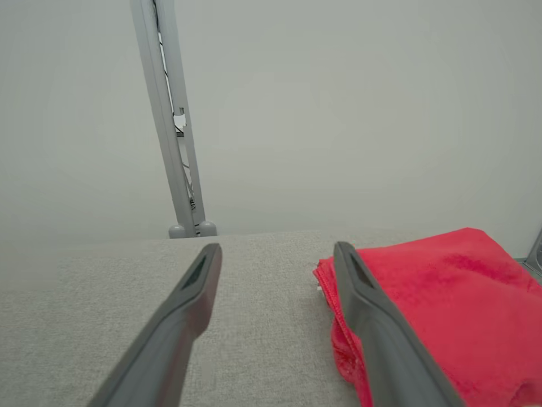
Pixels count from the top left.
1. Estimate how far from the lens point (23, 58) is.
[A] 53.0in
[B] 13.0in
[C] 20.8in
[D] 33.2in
C
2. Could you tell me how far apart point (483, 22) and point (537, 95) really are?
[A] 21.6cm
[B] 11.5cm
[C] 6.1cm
A
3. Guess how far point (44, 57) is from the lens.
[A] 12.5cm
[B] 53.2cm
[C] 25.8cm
B
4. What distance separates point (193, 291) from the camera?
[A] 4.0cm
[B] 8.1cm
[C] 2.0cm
B
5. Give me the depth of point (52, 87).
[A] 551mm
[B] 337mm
A
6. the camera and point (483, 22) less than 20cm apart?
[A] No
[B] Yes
A
